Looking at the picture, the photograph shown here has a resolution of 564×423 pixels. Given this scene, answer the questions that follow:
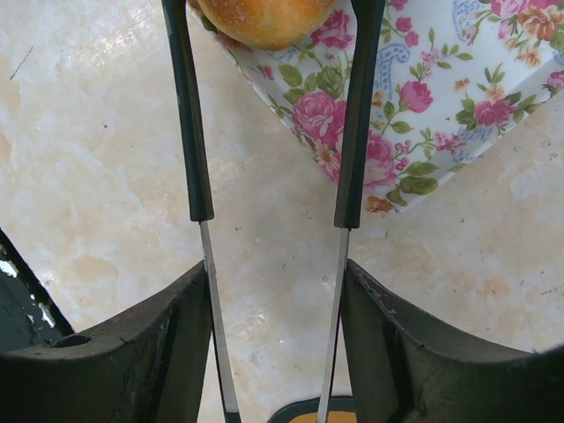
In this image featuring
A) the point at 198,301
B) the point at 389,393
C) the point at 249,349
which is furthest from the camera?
the point at 249,349

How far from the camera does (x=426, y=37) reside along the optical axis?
0.176 m

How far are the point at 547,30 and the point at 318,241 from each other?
5.78 inches

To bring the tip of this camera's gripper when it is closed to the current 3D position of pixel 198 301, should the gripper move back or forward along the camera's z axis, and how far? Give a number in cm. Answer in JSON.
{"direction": "back", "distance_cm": 3.3}

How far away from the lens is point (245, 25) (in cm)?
14.3

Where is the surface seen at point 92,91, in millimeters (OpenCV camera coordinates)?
(-93, -59, 188)

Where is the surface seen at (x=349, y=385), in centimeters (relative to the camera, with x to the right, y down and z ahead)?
(3.8, 9.7, 21.0)

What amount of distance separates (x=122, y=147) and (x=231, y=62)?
0.226 ft

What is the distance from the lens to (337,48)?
178mm

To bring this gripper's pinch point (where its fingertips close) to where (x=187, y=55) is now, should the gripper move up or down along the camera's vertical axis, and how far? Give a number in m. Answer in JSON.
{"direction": "up", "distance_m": 0.074}

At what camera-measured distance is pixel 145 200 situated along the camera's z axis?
0.644 ft

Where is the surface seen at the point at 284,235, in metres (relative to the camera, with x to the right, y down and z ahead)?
(0.001, 0.013, 0.197)

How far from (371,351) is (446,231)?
0.121 m

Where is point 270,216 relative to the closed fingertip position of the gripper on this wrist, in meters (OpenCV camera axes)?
(-0.004, -0.019, 0.047)

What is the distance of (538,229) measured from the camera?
193 mm

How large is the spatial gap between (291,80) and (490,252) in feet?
0.441

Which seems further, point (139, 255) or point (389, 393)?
point (139, 255)

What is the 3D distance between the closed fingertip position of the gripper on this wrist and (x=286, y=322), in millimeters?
68

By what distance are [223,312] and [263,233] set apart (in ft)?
0.161

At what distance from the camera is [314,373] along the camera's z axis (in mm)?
209

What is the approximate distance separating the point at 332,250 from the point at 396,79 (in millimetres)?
89

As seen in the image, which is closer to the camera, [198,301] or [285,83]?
[198,301]

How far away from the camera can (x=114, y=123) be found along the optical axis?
0.624 ft

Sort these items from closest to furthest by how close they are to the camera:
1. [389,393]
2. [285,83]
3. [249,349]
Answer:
[389,393]
[285,83]
[249,349]

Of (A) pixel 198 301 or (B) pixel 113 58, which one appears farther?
(B) pixel 113 58

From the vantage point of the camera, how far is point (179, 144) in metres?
0.191

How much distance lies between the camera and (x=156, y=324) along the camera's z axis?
0.271 feet
